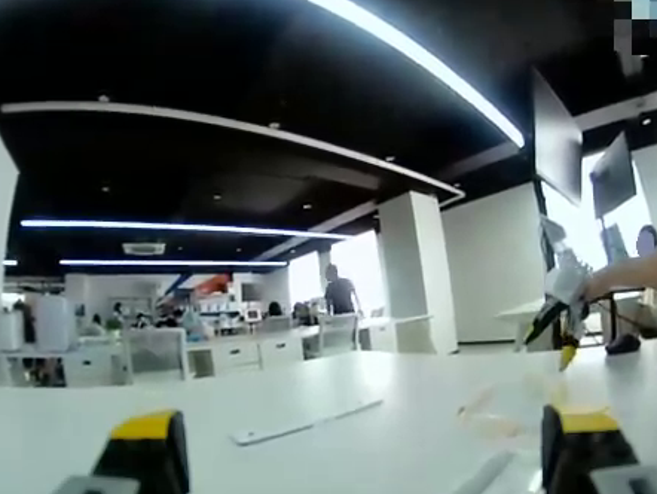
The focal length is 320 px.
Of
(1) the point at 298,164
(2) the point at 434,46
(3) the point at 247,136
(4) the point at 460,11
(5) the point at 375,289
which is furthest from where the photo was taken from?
(5) the point at 375,289

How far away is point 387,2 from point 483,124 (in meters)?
2.422

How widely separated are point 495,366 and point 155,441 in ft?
2.701

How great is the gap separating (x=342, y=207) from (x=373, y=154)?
1972 millimetres

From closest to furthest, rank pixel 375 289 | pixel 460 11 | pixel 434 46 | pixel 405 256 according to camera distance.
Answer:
1. pixel 460 11
2. pixel 434 46
3. pixel 405 256
4. pixel 375 289

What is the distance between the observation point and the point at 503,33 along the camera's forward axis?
197.4 cm

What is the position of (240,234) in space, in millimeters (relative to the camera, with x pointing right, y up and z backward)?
(-1937, 290, -6600)

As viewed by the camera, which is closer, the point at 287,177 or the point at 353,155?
the point at 353,155

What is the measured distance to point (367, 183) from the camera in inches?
201.32

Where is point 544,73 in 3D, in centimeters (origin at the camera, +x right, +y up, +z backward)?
(225.2, 194.8, -235.0)

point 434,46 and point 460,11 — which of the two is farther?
point 434,46

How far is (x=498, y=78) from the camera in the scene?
2.566 m

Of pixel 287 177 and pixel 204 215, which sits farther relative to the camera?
pixel 204 215

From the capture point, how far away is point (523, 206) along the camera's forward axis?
4.813 m

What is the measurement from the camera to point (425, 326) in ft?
15.734

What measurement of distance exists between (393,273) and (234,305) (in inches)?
129.73

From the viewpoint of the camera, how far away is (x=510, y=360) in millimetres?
707

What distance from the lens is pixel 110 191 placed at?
4072mm

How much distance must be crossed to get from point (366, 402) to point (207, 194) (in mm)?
4944

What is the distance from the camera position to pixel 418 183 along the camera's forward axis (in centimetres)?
525.1

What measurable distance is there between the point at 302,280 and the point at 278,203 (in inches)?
73.06

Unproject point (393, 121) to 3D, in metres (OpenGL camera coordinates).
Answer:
(0.773, 1.578, -3.590)

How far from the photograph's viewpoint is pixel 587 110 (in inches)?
105.33
